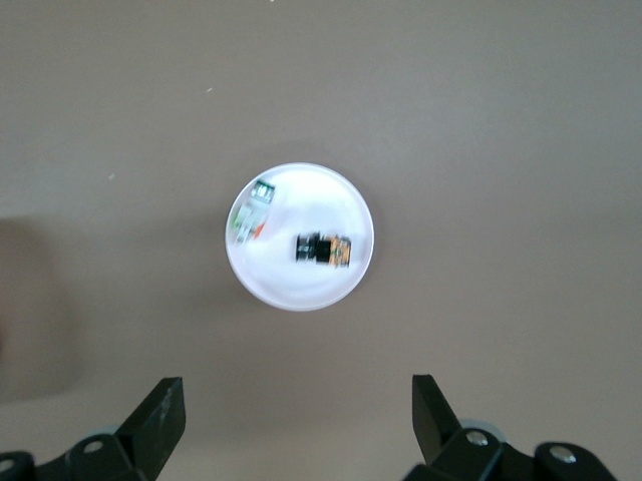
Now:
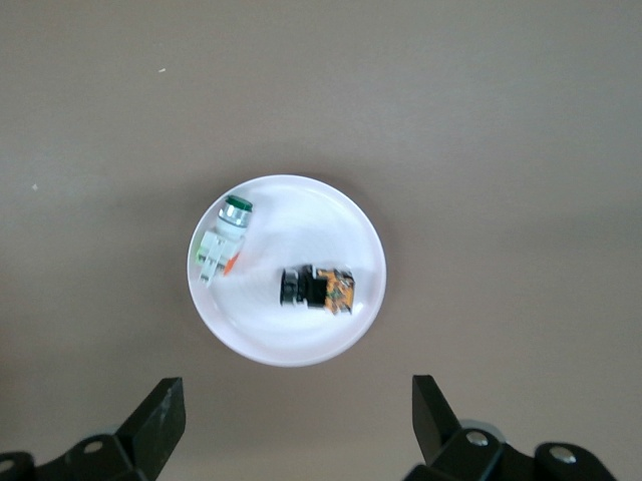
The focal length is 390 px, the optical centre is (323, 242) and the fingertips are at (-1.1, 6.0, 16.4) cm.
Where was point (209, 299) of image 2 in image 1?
[241, 257]
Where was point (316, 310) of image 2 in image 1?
[322, 265]
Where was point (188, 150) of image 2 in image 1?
[226, 148]
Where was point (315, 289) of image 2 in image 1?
[322, 247]
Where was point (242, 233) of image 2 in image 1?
[267, 208]
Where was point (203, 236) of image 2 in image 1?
[239, 209]
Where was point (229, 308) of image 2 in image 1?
[255, 264]
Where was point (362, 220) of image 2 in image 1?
[357, 199]
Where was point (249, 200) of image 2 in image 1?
[272, 183]
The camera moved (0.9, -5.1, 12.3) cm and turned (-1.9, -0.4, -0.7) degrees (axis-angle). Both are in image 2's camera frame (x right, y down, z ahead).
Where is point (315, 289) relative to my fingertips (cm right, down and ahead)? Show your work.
In image 1: (322, 247)
Lens distortion: small
With the camera's turn undone = (322, 247) rotated by (1.9, 0.4, 0.7) degrees = (325, 234)
Shift in y = 234 - 289 = -55 px
Pixels from centre = 234 - 242 = -8 px
Depth = (focal length * move down - pixels from centre * move ahead) / shift = (390 * (-5.1) - (-8) * 12.3) / (-55) = (-1989 - (-98.4)) / (-55) = -1890.6 / (-55) = 34.4 cm
Right of the camera = (x - centre x) * depth / focal length = (315 - 323) * 34.4 / 390 = -0.7 cm
Down from the camera = (y - centre y) * depth / focal length = (289 - 242) * 34.4 / 390 = 4.1 cm
From the fingertips = (right, down, depth) - fingertips = (-0.7, 4.1, 34.4) - (-1.1, 6.0, 16.4) = (0.4, -1.9, 18.0) cm
Between the fingers? no
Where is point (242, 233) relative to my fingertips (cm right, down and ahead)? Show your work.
In image 1: (267, 208)
Lens distortion: small
With the camera's turn undone = (267, 208) rotated by (1.9, 0.4, 0.7) degrees = (270, 194)
Shift in y = 194 - 233 = -39 px
Pixels from centre = 194 - 242 = -48 px
Depth = (focal length * move down - pixels from centre * move ahead) / shift = (390 * (-5.1) - (-48) * 12.3) / (-39) = (-1989 - (-590.4)) / (-39) = -1398.6 / (-39) = 35.9 cm
Right of the camera = (x - centre x) * depth / focal length = (242 - 323) * 35.9 / 390 = -7.5 cm
Down from the camera = (y - centre y) * depth / focal length = (233 - 242) * 35.9 / 390 = -0.8 cm
From the fingertips = (right, down, depth) - fingertips = (-7.5, -0.8, 35.9) - (-1.1, 6.0, 16.4) = (-6.4, -6.8, 19.5) cm
Between the fingers? no
